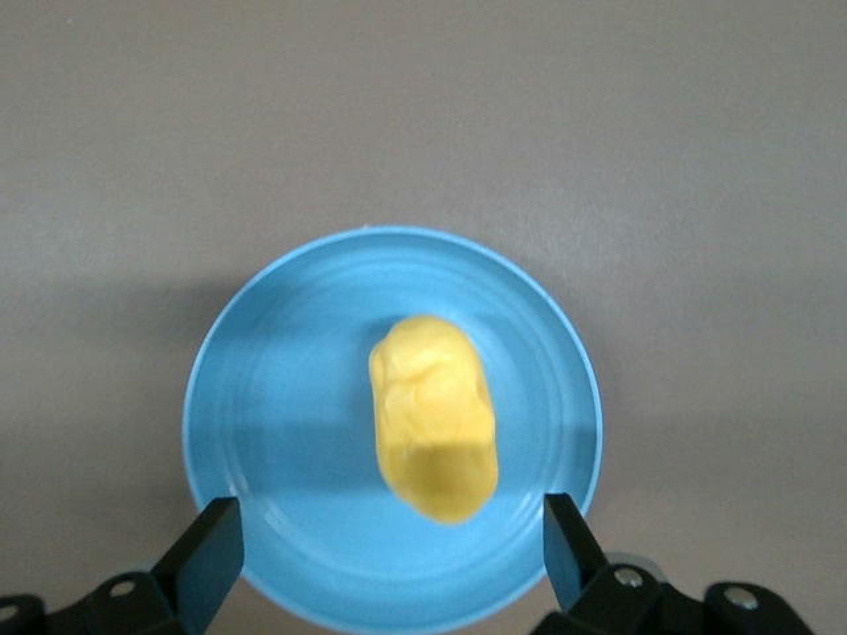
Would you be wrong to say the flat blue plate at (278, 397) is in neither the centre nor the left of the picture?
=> yes
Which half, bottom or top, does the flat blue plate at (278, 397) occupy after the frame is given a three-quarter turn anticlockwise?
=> top
